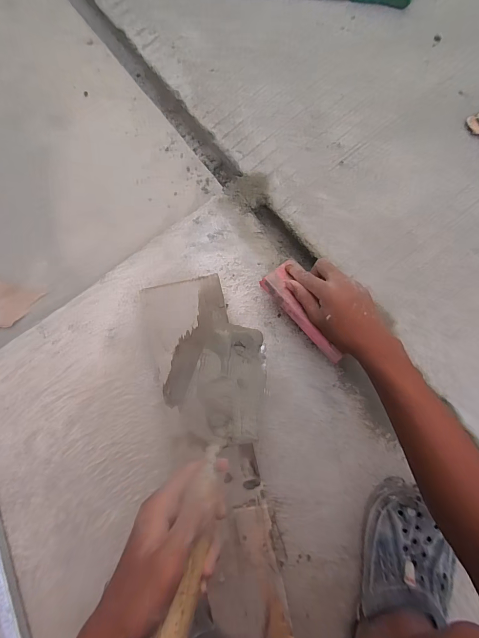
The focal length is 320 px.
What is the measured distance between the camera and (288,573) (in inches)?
18.44

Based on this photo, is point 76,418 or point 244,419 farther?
point 76,418

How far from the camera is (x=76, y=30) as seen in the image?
55.2 cm

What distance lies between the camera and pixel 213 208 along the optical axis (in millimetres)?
518

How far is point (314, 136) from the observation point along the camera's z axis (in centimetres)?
52.5

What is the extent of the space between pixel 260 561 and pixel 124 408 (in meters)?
0.275

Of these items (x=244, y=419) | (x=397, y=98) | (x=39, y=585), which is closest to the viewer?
(x=244, y=419)

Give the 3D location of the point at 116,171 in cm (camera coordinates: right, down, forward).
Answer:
(-21.8, -26.2, 53.7)

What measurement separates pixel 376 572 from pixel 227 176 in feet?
2.041

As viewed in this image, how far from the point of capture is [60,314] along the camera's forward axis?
0.495 metres

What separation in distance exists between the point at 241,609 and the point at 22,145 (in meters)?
0.798

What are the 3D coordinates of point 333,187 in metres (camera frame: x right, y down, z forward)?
(0.152, -0.217, 0.518)

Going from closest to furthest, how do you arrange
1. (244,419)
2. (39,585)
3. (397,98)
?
(244,419), (39,585), (397,98)

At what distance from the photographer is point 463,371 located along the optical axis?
50.3cm

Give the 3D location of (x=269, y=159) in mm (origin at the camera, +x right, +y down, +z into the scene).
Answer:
(50, -273, 527)

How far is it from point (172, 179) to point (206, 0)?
345 mm

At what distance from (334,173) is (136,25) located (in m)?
0.466

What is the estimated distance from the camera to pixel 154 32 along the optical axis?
1.792 feet

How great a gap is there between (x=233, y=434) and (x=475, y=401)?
37.8 cm

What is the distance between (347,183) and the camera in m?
0.517

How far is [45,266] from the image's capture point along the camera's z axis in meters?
0.522

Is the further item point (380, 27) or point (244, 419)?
point (380, 27)
